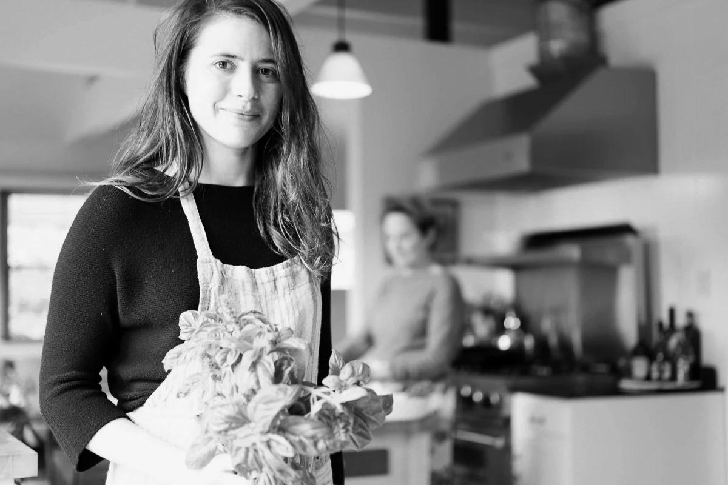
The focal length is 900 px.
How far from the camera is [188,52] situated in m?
1.25

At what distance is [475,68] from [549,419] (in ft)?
8.93

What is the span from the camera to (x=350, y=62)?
4.03 m

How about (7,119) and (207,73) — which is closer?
(207,73)

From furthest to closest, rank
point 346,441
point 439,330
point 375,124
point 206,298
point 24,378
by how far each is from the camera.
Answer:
point 24,378
point 375,124
point 439,330
point 206,298
point 346,441

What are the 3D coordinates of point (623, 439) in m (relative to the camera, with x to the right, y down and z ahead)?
(1.09, 0.83, 3.75)

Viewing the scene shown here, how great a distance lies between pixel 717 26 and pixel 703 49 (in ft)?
0.40

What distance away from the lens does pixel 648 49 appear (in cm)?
453

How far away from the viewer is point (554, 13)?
15.2ft

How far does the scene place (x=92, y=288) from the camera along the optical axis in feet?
3.71

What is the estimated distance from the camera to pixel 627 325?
446 centimetres

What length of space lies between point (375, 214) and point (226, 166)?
13.3ft

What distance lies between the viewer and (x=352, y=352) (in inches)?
162

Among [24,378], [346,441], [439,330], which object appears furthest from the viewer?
[24,378]

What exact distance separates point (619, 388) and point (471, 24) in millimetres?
3316

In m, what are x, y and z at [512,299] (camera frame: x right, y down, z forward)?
(0.87, 0.34, 5.27)

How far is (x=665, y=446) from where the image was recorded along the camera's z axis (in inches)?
151

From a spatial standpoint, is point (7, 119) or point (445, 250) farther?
point (7, 119)

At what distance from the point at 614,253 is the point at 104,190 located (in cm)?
361

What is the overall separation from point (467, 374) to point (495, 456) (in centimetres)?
42

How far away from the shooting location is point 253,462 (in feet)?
2.98

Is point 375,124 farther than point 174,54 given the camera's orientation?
Yes

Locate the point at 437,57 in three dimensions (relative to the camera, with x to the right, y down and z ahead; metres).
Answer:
(0.46, -1.17, 5.65)
